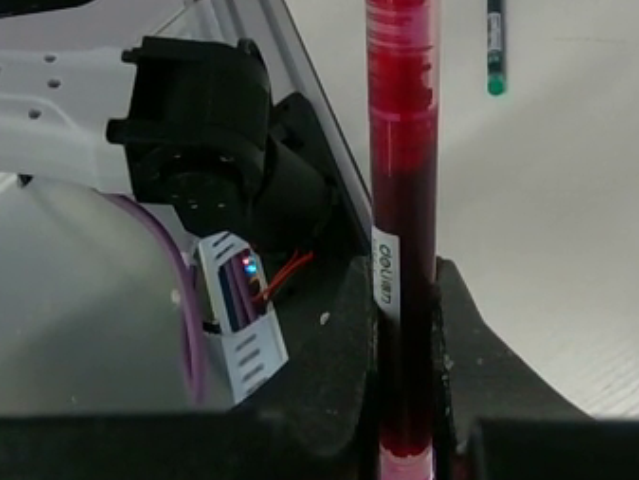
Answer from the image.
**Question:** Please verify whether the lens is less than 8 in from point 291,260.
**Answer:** No.

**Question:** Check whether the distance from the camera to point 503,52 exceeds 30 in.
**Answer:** No.

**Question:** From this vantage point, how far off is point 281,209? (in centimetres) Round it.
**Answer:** The camera is 43 cm from point 281,209.

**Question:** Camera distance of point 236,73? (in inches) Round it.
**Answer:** The camera is 15 in from point 236,73.

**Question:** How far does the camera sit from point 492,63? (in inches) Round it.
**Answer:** 17 in.

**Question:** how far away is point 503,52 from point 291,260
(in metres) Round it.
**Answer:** Approximately 0.18 m.

